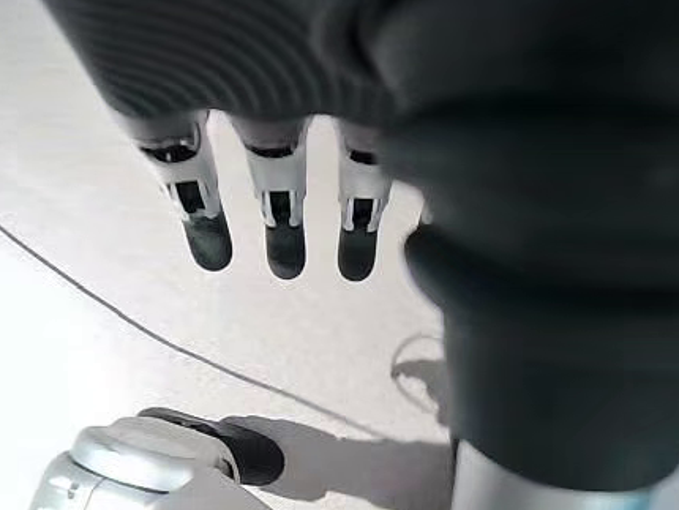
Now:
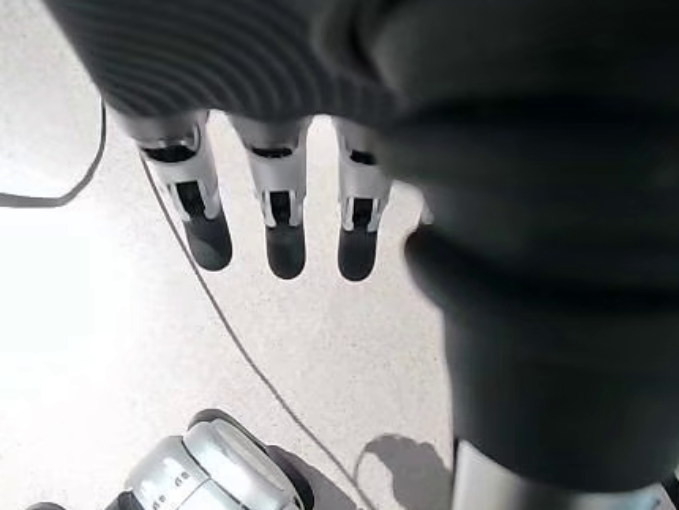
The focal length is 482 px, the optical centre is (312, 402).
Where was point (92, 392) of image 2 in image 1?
[18, 439]
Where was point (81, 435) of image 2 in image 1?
[26, 483]
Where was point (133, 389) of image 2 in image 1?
[57, 419]
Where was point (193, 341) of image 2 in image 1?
[97, 350]
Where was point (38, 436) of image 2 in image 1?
out of view
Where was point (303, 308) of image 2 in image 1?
[195, 273]
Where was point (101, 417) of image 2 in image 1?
[39, 459]
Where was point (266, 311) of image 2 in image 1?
[158, 291]
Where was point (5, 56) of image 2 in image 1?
out of view
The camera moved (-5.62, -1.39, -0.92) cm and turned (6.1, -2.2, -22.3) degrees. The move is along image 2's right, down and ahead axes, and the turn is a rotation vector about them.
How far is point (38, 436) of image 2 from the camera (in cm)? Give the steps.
Match in image 1: out of view, so can't triangulate
Estimated depth ≈ 57.3 cm
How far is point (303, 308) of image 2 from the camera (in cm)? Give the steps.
Match in image 1: (195, 273)
Lens distortion: small
Without the rotation = (195, 273) rotated by (-6.1, 2.2, 22.3) degrees = (263, 296)
Disparity in x = 263 − 303 = -40 px
Pixels from centre = 263 − 312 = -49 px
Depth = (focal length × move right − pixels from centre × move ahead) ÷ disparity = (482 × (-5.62) − (-49) × (-0.92)) ÷ (-40) = (-2708.84 − 45.08) ÷ (-40) = -2753.92 ÷ (-40) = 68.8 cm
